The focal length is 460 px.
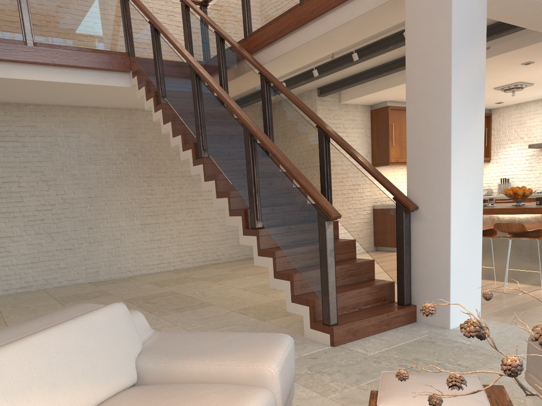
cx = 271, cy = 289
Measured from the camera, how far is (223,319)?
15.7 feet

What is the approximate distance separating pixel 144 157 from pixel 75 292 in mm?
2705

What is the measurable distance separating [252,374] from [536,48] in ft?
20.0

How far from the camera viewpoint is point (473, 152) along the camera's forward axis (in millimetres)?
3810

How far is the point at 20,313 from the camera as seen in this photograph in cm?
574

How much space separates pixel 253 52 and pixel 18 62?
2.91 meters

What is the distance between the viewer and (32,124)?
7090 mm

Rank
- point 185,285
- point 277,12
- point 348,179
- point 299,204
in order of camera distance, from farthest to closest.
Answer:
point 185,285, point 277,12, point 348,179, point 299,204

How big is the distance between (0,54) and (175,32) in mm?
3511

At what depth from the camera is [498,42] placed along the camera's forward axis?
19.5ft

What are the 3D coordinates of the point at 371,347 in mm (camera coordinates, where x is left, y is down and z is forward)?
(-787, 457, 3621)

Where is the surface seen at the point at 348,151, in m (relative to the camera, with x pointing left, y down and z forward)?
(-0.74, -1.32, 4.44)

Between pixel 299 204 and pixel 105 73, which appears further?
pixel 105 73

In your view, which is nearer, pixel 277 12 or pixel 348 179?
pixel 348 179

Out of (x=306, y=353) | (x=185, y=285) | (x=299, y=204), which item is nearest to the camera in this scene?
(x=306, y=353)

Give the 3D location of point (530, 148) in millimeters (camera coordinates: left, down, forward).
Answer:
(-5468, -2961, 9739)

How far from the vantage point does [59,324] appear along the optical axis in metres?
1.88

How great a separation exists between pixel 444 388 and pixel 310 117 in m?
3.71

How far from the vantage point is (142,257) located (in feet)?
27.3

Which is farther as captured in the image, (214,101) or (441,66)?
(214,101)

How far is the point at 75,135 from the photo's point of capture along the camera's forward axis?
7.45 m

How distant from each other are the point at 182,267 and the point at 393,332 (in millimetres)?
5584

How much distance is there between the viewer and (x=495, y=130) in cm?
1028
